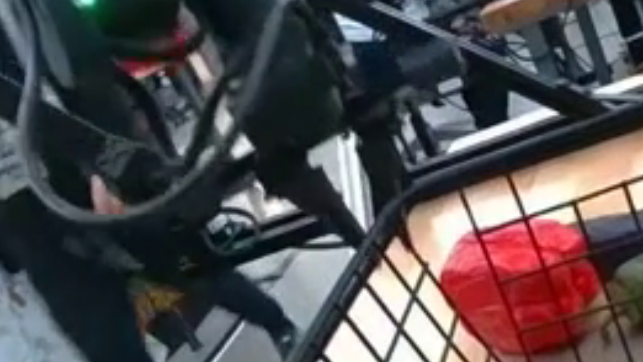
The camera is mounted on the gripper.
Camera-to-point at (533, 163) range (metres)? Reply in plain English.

Somewhere near 0.744 meters.

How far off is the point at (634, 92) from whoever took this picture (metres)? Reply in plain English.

It's 0.789 meters away.

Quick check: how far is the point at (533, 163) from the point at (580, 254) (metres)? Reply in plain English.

About 0.367 meters, straight-line.

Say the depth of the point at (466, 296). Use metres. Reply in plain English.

About 0.431 meters.

